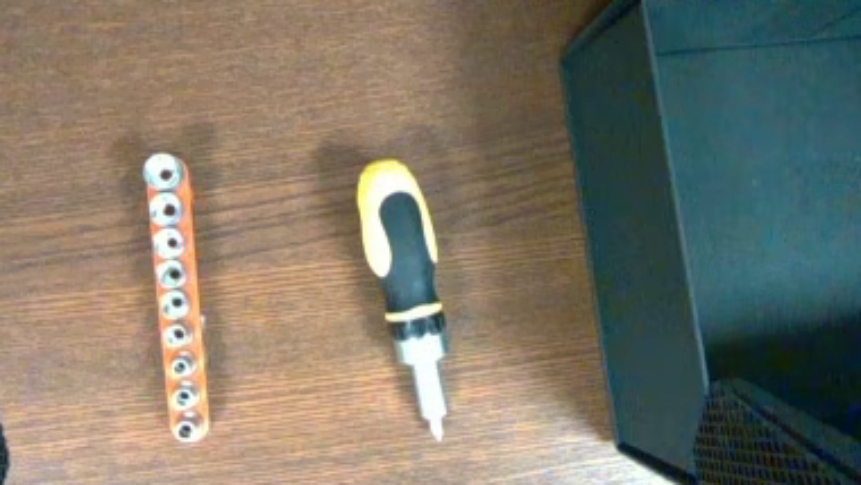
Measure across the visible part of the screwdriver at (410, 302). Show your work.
Actual size ~ 12.2 cm
Opposite edges: (383, 162), (438, 440)
Size in pixels = sqrt((438 - 383)**2 + (440 - 162)**2) = 283 px
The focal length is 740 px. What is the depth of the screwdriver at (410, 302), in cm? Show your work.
Distance from the camera = focal length * actual size / size in pixels = 740 * 12.2 / 283 = 31.9 cm
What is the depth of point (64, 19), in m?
0.341
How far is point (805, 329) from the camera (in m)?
0.335
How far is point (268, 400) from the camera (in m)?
0.319
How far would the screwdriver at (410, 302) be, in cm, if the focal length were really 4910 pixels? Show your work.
Distance from the camera = focal length * actual size / size in pixels = 4910 * 12.2 / 283 = 211.7 cm
